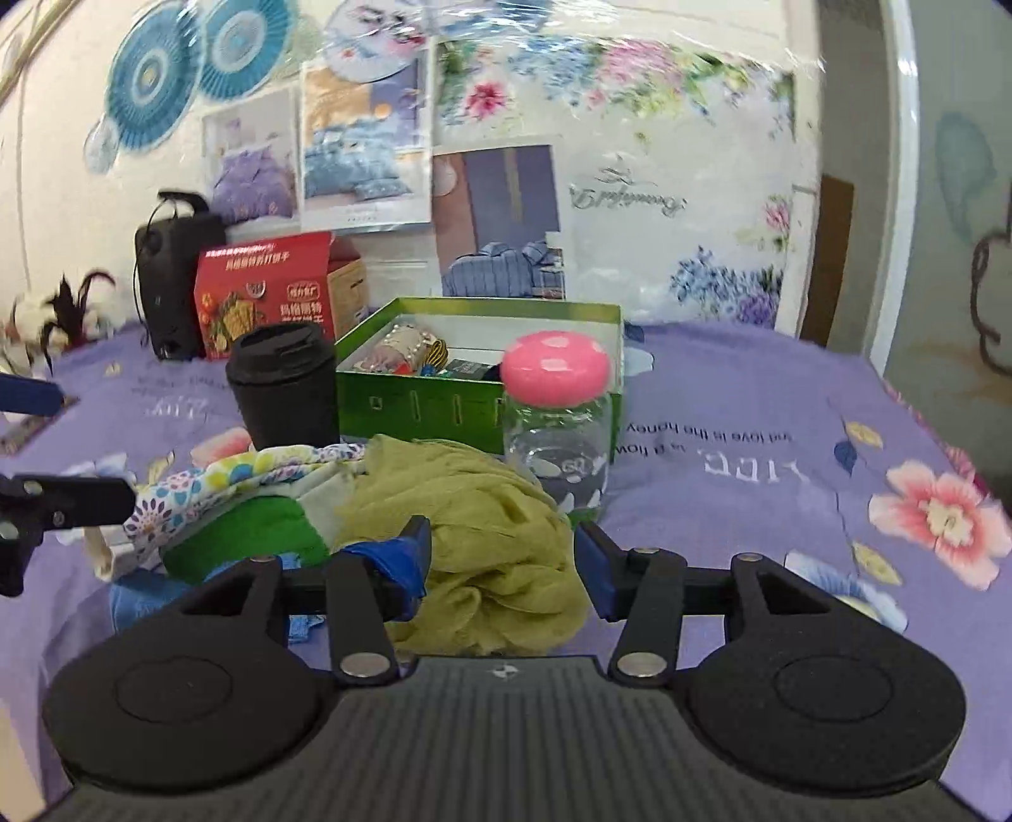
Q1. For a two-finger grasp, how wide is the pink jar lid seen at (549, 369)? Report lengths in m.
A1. 0.065 m

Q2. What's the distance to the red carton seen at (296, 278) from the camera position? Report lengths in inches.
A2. 21.3 in

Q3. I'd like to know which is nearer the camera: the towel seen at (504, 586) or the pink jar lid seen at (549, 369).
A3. the towel

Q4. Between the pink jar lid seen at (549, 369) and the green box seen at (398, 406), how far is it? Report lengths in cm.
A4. 18.0 cm

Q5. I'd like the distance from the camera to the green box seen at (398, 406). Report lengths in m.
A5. 0.398 m

